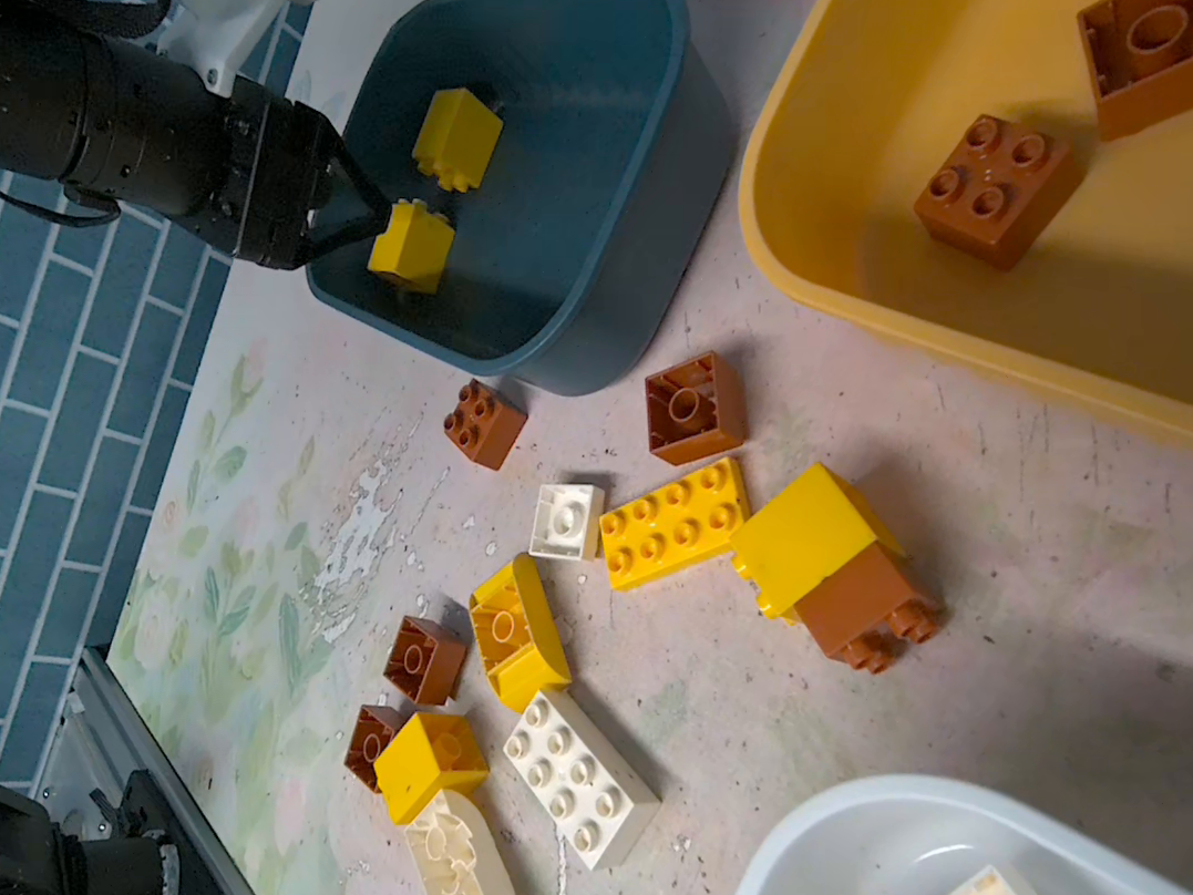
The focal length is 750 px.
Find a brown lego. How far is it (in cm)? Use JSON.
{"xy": [1166, 51], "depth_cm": 20.8}
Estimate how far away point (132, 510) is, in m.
0.76
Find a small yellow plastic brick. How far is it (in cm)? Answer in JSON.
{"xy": [458, 134], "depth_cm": 42.8}
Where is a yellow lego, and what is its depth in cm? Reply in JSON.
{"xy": [665, 532], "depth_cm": 30.5}
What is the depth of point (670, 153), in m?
0.29
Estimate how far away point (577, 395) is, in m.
0.35
